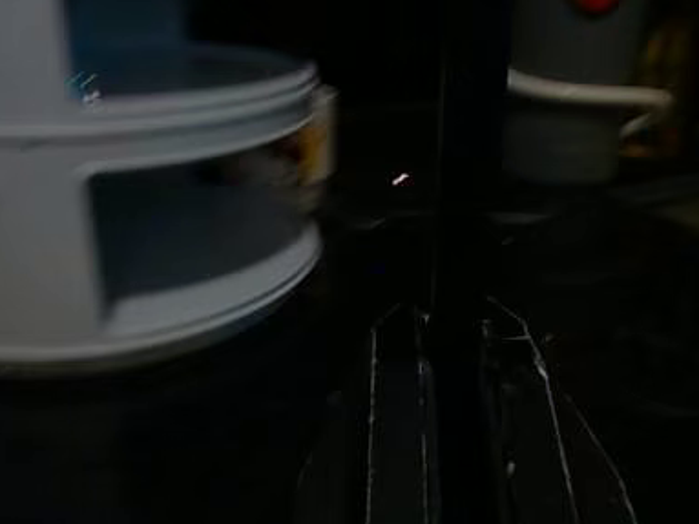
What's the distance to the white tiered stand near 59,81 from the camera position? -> Estimated at 11.9 inches.
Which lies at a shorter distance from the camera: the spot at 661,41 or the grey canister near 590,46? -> It's the grey canister near 590,46.
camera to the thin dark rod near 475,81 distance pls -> I'd say 2.8 inches.
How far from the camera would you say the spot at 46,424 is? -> The depth is 12.4 inches.
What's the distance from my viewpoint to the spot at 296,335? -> Roughly 15.2 inches from the viewpoint.
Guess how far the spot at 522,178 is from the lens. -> It's roughly 24.2 inches from the lens.
